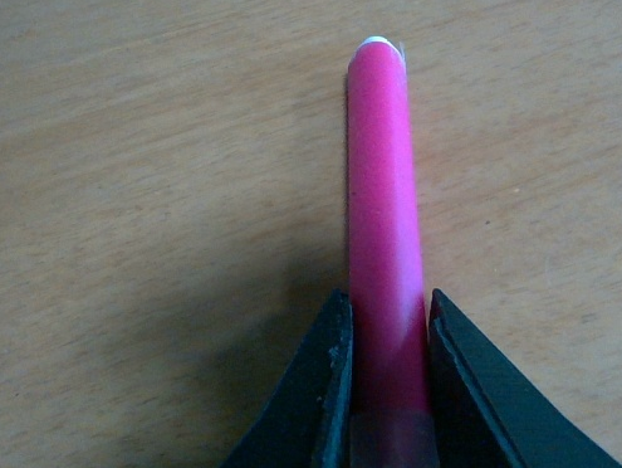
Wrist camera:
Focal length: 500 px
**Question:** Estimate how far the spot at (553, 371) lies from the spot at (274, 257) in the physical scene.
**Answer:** roughly 2.5 inches

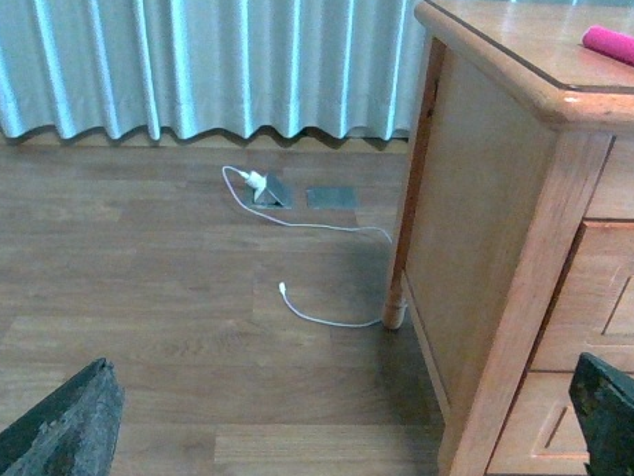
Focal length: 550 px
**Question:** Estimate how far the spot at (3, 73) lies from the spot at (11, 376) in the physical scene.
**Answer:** roughly 38.6 inches

